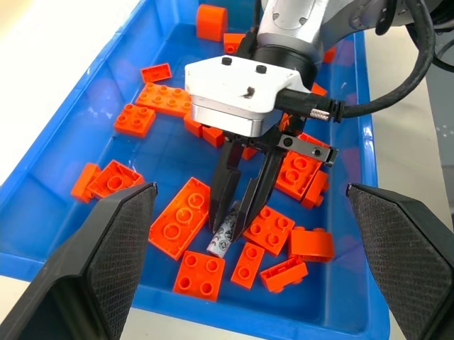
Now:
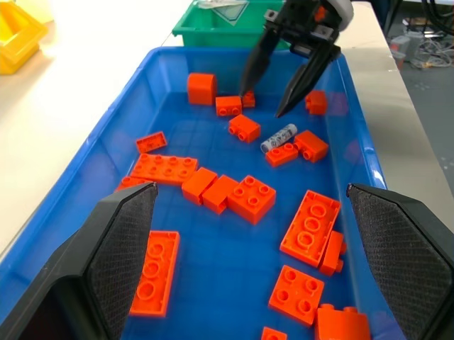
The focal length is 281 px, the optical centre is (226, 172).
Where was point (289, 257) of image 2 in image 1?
[275, 189]
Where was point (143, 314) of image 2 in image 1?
hidden
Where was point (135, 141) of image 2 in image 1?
[141, 70]
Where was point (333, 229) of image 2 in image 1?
[319, 169]
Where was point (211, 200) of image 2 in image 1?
[210, 132]
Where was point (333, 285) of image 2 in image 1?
[311, 216]
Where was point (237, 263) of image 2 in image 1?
hidden
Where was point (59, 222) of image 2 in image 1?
[68, 137]
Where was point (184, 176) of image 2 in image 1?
[187, 108]
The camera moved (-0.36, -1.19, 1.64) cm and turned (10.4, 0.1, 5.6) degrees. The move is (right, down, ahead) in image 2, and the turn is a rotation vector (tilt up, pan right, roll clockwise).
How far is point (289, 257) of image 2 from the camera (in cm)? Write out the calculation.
In image 1: (275, 189)
Lens distortion: small
Corrected for the turn = (275, 189) rotated by (-10.4, -0.1, -5.6) degrees = (280, 236)
Parallax in y = 236 - 257 = -21 px
Pixels from centre = 236 - 172 = 64 px
Depth = (focal length * move down - pixels from centre * move ahead) / parallax = (281 * (-1.19) - 64 * 1.64) / (-21) = (-334.39 - 104.96) / (-21) = -439.35 / (-21) = 20.9 cm
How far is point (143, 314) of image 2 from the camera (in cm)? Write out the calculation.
In image 1: hidden, so can't triangulate
Estimated depth ≈ 18.3 cm
